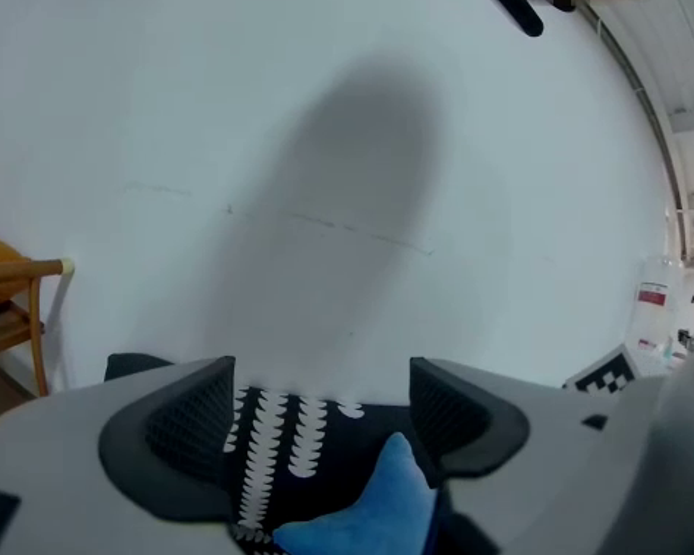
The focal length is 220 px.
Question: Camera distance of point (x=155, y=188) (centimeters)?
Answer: Approx. 25.4 centimeters

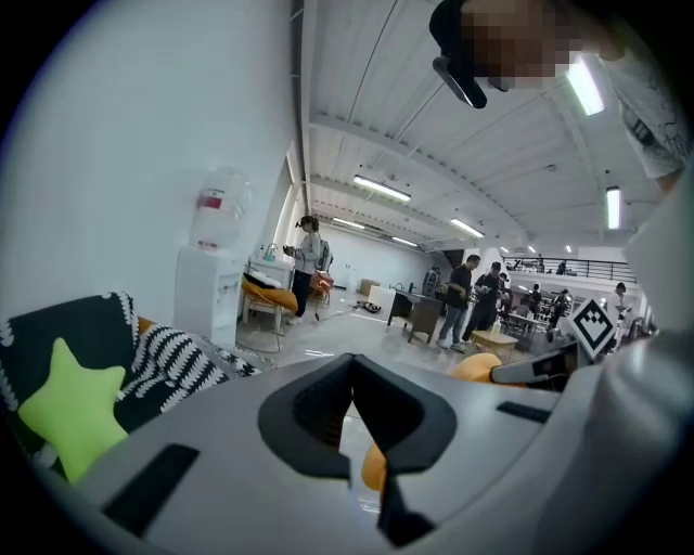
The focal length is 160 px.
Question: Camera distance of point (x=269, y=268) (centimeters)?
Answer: Approx. 177.2 centimeters

